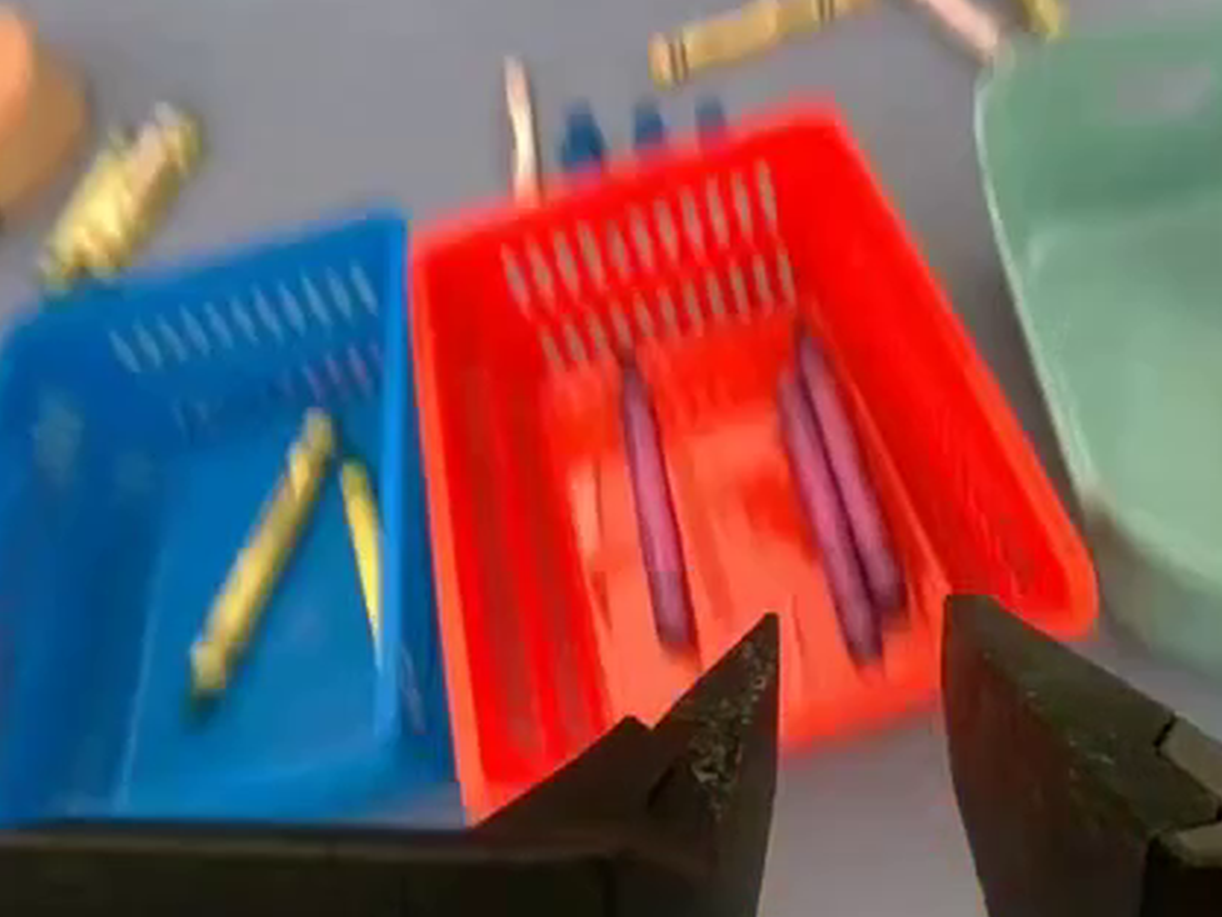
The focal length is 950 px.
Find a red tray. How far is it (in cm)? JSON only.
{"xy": [731, 241], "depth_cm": 25.7}
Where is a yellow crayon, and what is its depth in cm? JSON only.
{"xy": [262, 558], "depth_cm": 25.2}
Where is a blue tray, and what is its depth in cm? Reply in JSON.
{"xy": [159, 376], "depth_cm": 26.7}
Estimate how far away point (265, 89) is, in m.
0.40
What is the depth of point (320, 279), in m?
0.26
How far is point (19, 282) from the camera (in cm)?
35.4
